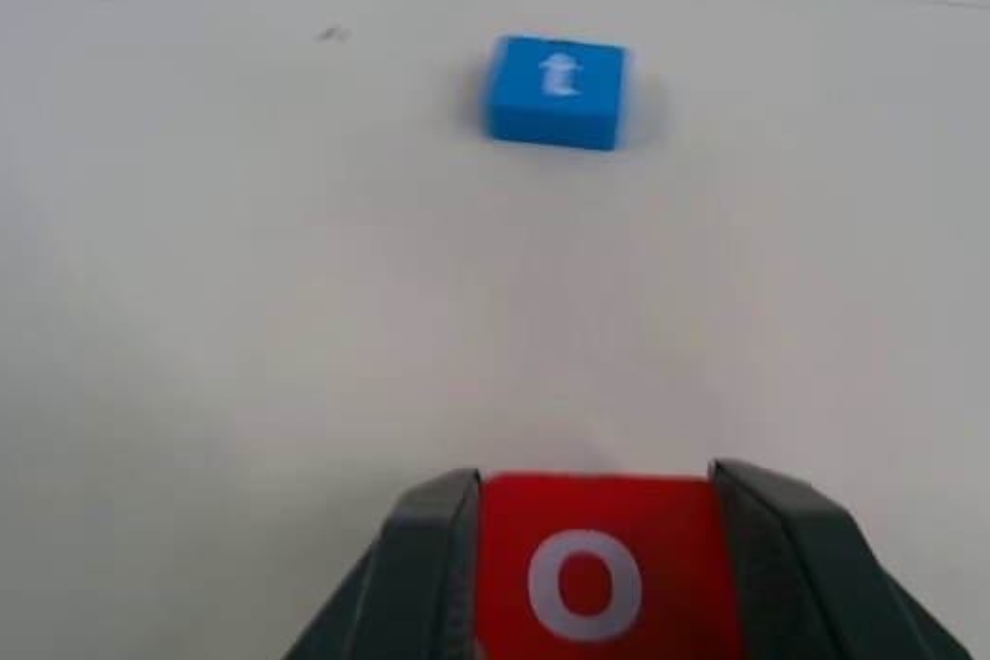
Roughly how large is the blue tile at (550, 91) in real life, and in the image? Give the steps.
Actual size ≈ 3.2 cm
Edge pixels: (487, 85), (623, 99)
Size in pixels = √((623 − 487)² + (99 − 85)²) = 137 px
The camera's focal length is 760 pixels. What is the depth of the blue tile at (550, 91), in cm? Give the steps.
Distance = focal length × actual size ÷ size in pixels = 760 × 3.2 ÷ 137 = 17.8 cm
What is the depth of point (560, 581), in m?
0.09
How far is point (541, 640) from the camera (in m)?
0.09
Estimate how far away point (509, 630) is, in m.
0.09
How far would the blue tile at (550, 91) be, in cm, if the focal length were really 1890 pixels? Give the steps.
Distance = focal length × actual size ÷ size in pixels = 1890 × 3.2 ÷ 137 = 44.1 cm
